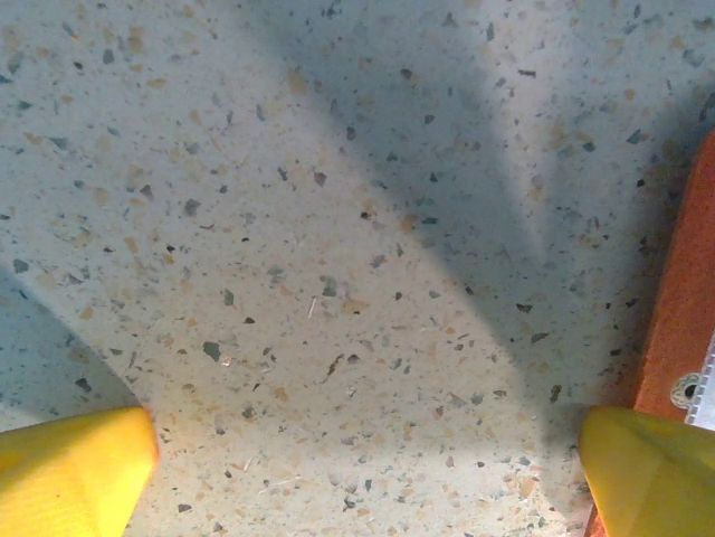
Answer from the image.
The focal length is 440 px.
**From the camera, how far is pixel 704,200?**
7.5cm

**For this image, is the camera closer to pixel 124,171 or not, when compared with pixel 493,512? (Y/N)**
Y

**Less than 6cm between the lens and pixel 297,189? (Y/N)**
N

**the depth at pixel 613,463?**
8.1cm

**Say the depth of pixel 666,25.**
7.5cm

